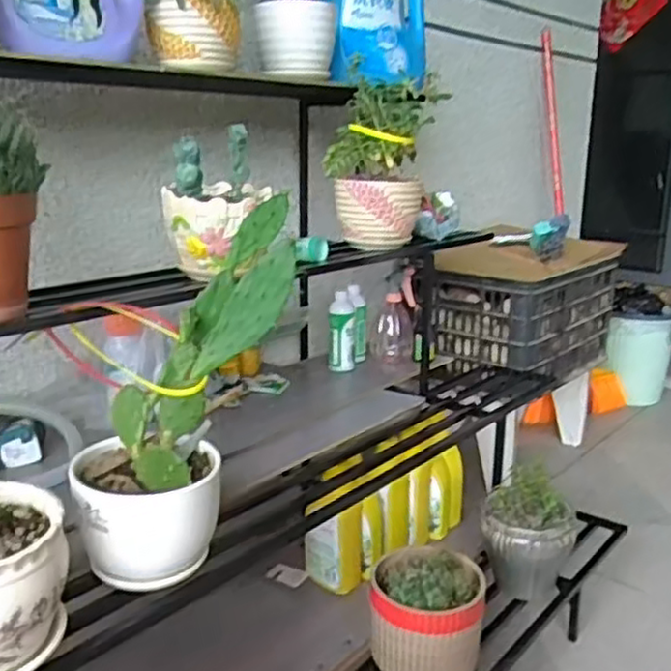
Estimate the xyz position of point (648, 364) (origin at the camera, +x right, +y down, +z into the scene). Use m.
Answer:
(0.835, 0.076, 1.920)

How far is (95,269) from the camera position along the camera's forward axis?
1.082 m

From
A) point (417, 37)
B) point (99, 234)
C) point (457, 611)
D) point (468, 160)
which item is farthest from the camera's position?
point (468, 160)

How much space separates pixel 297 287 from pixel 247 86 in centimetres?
36.9

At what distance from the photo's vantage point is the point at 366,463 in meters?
1.121

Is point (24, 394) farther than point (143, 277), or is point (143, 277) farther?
point (143, 277)

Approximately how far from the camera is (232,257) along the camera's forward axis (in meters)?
0.697

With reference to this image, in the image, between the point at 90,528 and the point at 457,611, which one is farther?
the point at 457,611

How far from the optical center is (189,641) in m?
1.008

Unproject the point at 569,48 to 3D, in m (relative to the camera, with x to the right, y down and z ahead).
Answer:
(0.635, -0.776, 1.948)

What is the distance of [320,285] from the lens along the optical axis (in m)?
1.415

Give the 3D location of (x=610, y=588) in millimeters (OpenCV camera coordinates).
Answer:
(459, 422, 1201)

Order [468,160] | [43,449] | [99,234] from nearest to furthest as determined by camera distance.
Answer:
[43,449] → [99,234] → [468,160]

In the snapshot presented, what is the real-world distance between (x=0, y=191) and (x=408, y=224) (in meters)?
0.624

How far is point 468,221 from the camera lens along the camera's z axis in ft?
5.940

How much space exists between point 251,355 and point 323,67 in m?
0.494

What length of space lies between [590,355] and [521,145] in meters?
0.573

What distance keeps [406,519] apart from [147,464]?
55.3 cm

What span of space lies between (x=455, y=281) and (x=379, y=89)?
1.568 feet

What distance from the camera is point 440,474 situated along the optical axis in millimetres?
1171

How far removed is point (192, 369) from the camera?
0.650 m

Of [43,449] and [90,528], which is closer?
[90,528]

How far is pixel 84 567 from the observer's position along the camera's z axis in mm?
668
